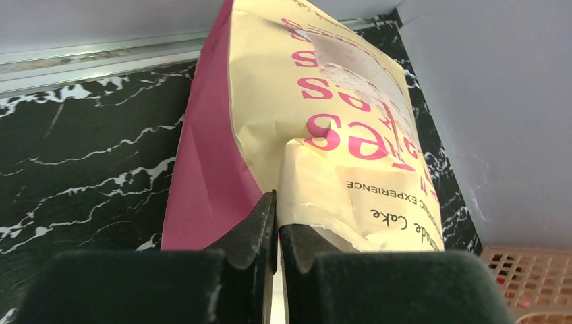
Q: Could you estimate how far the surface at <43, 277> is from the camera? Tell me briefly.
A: It's 1.3 inches away.
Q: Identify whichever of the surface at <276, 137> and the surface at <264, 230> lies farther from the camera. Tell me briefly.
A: That's the surface at <276, 137>.
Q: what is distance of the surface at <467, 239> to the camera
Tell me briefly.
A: The surface at <467, 239> sits about 21.1 inches away.
